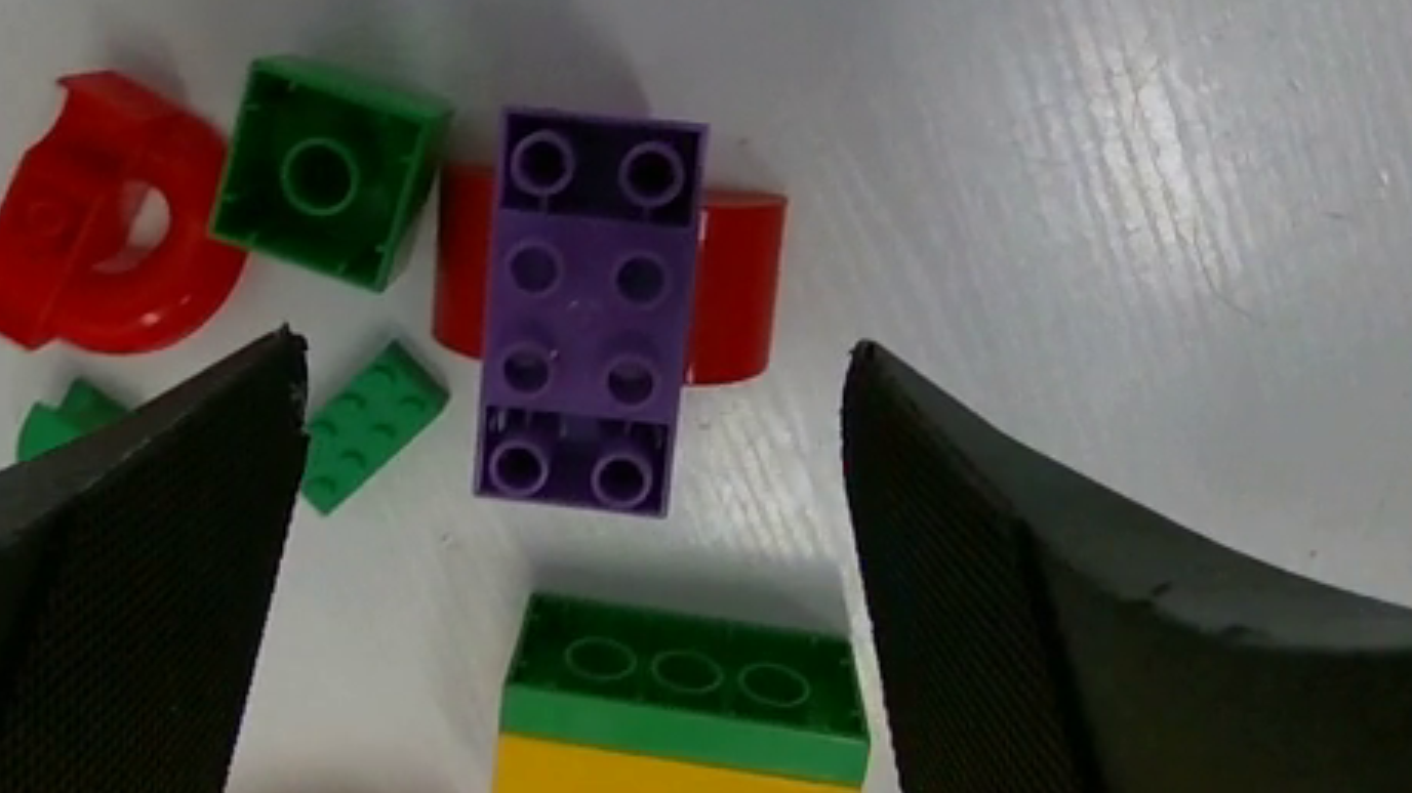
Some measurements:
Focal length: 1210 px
- the purple brick at column 592, row 308 len: 61 millimeters
- the purple brick at column 592, row 308 / the stacked block at column 678, row 769 distance: 86 millimeters
- width (the purple brick at column 592, row 308): 31 millimeters
- the green square brick at column 330, row 170 width: 33 millimeters
